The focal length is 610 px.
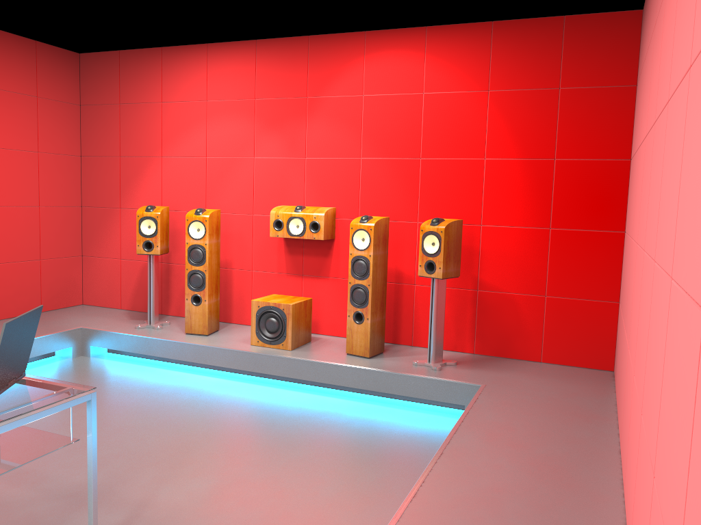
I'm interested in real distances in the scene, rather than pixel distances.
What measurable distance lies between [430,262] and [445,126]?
3.73 ft

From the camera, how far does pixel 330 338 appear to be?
16.7 feet

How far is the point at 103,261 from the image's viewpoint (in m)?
6.05

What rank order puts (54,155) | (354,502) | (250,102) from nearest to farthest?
(354,502)
(250,102)
(54,155)

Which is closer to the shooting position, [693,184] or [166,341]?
[693,184]

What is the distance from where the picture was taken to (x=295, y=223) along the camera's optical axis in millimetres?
4970

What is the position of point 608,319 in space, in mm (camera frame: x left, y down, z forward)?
(-1838, 407, 4318)

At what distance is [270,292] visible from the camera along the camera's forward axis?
535 cm

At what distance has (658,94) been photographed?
2260 millimetres

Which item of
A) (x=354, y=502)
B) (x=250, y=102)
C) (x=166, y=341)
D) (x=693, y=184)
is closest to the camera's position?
(x=693, y=184)

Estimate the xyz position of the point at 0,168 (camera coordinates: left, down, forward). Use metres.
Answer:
(3.03, -0.81, 5.26)

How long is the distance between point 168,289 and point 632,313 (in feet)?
14.0

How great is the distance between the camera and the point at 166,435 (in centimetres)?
357

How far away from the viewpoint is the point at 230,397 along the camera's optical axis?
427 centimetres

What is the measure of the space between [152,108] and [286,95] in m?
1.42

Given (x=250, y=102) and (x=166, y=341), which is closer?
(x=166, y=341)

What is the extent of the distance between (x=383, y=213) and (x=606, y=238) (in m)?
1.68

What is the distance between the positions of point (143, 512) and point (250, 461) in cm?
67

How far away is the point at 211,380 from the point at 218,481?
5.56 ft

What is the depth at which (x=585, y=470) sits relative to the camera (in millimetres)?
2697

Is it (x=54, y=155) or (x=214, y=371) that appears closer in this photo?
(x=214, y=371)

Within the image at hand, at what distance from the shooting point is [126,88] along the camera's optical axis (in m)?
5.77

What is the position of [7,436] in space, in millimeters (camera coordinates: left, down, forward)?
(1296, 659, 2296)
